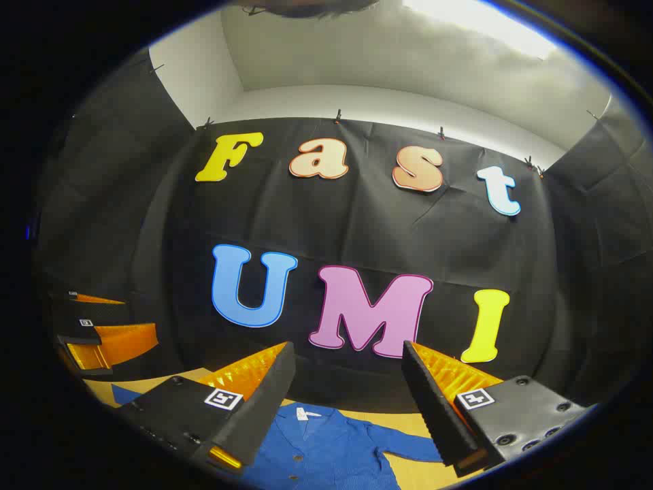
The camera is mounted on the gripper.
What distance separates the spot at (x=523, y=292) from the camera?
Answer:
59.9 centimetres
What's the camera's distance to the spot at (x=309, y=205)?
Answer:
81.0 centimetres
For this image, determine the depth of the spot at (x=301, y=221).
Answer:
79.6 centimetres
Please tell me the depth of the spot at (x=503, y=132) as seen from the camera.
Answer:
112.8 centimetres
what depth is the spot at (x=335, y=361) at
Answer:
63.8 centimetres
